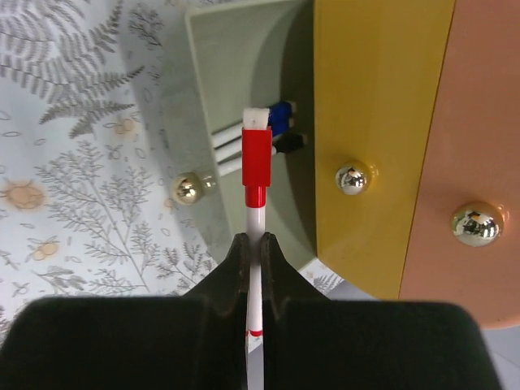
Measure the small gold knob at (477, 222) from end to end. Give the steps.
Real size ≈ 2.2 cm
Edge pixels: (477, 202), (477, 246)
Size in pixels = 246 − 202 = 44 px
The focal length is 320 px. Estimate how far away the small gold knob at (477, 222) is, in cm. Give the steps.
Distance from the camera = focal length × real size ÷ size in pixels = 320 × 2.2 ÷ 44 = 16.0 cm
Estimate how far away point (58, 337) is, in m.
0.03
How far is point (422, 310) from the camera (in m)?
0.03
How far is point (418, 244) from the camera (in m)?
0.20
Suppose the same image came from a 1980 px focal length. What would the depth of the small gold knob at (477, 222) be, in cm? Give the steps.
Distance from the camera = focal length × real size ÷ size in pixels = 1980 × 2.2 ÷ 44 = 99.0 cm
